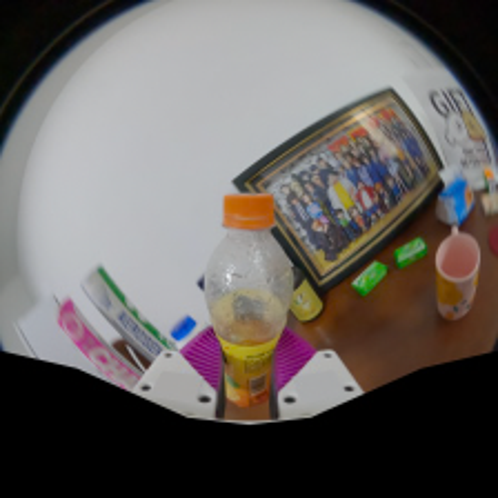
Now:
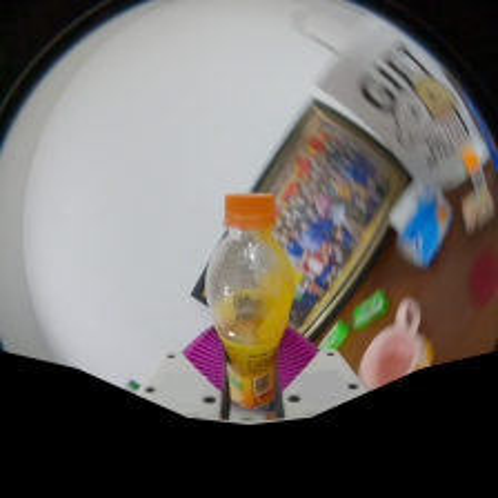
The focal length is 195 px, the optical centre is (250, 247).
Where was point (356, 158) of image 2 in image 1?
[410, 137]
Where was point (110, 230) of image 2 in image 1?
[159, 105]
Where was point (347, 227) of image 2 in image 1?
[397, 181]
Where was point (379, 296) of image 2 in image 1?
[420, 241]
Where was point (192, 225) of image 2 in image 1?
[257, 122]
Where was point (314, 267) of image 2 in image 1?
[365, 200]
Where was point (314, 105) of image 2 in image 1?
[389, 91]
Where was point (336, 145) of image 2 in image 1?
[398, 121]
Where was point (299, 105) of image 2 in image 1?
[375, 87]
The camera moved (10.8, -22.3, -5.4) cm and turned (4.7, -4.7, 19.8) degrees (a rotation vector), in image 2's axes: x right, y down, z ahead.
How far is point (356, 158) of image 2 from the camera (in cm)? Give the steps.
Same point in image 1: (410, 137)
Lens distortion: too large to triangulate
Depth: about 38.7 cm
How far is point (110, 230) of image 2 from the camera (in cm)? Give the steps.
Same point in image 1: (159, 105)
Lens distortion: too large to triangulate
Depth: about 52.3 cm
